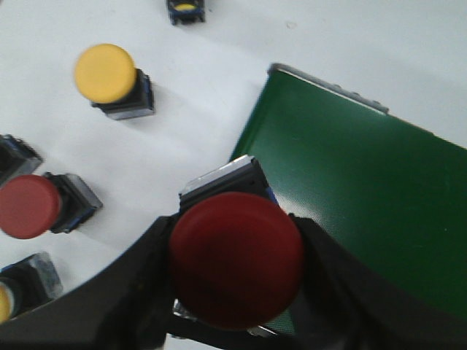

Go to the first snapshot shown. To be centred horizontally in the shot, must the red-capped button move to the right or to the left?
Right.

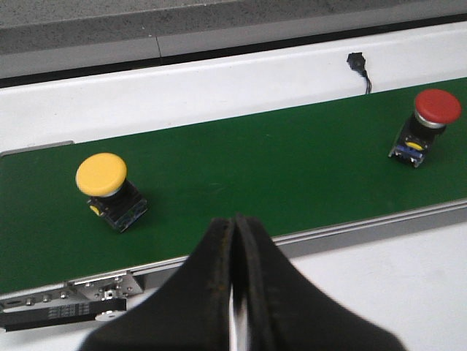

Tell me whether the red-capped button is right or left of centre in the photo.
Right.

